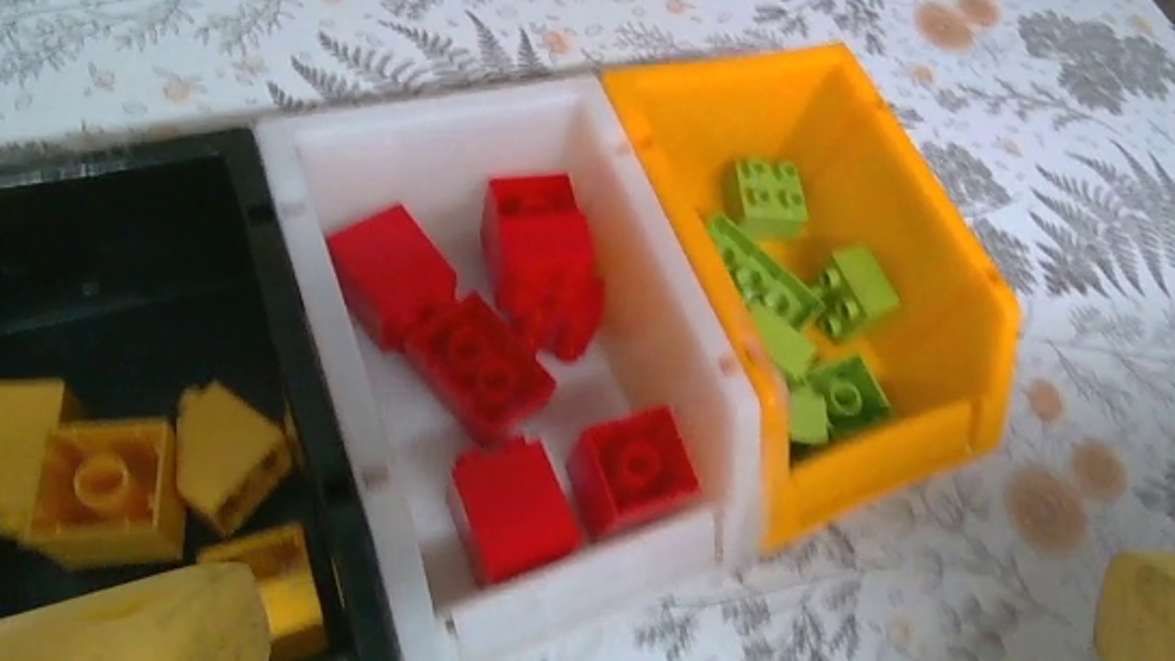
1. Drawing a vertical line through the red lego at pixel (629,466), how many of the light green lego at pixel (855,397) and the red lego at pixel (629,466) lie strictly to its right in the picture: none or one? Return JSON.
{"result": "one"}
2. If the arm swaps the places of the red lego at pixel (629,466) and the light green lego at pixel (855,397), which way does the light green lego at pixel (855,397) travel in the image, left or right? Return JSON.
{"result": "left"}
